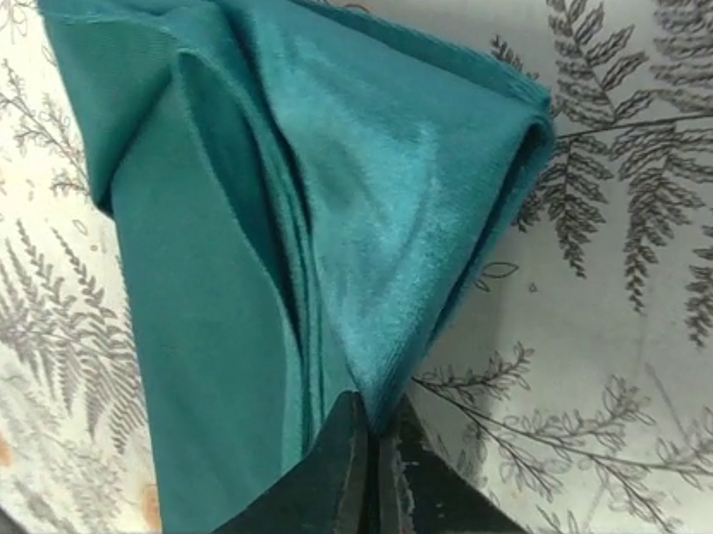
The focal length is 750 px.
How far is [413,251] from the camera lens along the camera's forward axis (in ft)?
0.447

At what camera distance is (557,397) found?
0.518 feet

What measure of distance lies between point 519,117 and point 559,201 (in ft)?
0.074

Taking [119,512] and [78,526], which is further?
[78,526]

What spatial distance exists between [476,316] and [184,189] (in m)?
0.090

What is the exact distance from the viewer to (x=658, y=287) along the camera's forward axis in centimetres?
13.5

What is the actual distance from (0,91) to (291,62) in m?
0.179

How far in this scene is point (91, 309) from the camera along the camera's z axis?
0.951 ft

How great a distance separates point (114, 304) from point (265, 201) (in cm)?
12.4

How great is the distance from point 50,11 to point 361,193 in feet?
0.345

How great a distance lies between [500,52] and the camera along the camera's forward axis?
0.143 metres

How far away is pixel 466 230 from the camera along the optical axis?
0.132 meters

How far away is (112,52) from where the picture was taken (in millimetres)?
193

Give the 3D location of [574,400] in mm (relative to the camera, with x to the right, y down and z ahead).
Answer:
(46, 29, 155)

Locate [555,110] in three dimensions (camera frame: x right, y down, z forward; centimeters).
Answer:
(3.7, -2.9, 13.9)

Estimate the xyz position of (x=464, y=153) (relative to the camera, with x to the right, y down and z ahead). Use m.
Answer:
(0.019, -0.019, 0.130)

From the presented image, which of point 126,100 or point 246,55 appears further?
point 126,100

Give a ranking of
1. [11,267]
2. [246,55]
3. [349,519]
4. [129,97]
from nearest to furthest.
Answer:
[349,519], [246,55], [129,97], [11,267]

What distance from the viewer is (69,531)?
1.289ft

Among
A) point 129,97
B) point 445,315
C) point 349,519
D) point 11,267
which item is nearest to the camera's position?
point 349,519

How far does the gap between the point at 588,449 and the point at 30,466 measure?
340 millimetres

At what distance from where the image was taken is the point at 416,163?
13.5cm

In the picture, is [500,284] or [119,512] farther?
[119,512]
